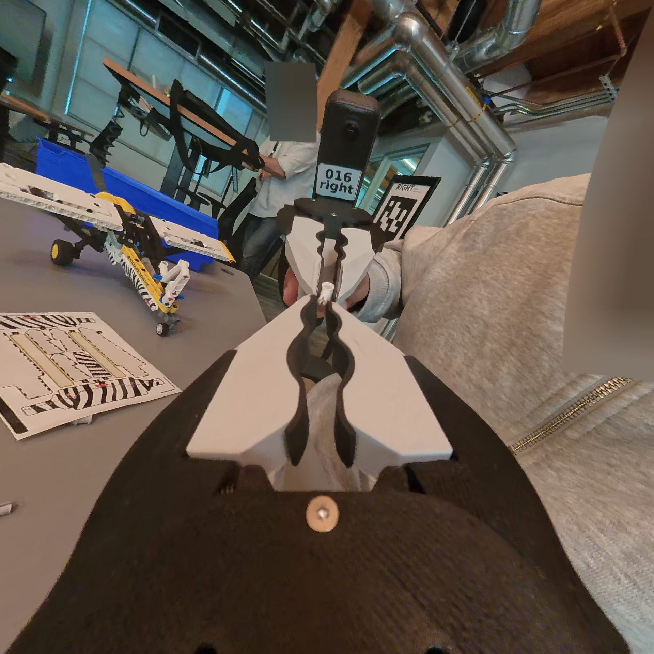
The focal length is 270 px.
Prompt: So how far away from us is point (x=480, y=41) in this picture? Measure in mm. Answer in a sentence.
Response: The estimated depth of point (x=480, y=41) from the camera is 2016mm.

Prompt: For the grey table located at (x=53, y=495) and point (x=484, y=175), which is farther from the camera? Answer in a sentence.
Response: Ranking the grey table located at (x=53, y=495) and point (x=484, y=175) by depth, the farther comes out as point (x=484, y=175).

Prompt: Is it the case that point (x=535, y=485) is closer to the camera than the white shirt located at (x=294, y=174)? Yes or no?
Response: yes

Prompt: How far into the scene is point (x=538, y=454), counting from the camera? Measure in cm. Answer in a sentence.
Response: Along the camera's viewing axis, point (x=538, y=454) is 17.2cm out.

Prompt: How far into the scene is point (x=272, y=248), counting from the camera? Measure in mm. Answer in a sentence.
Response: Measured from the camera, point (x=272, y=248) is 2607mm away.

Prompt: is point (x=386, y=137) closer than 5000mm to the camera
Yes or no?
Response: yes

